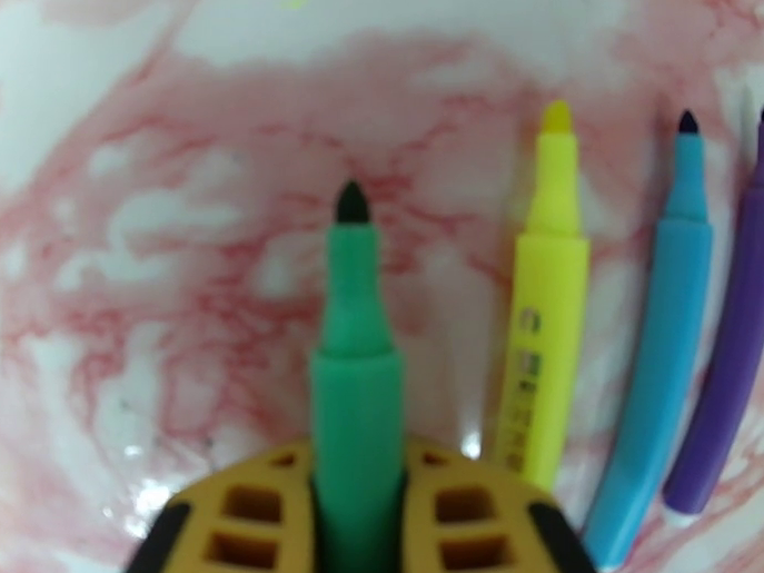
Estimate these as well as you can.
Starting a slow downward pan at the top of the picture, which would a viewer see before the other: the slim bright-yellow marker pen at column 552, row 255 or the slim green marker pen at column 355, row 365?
the slim bright-yellow marker pen
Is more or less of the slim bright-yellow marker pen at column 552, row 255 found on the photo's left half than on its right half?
less
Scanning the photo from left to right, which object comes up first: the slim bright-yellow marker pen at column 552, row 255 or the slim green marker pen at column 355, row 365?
the slim green marker pen
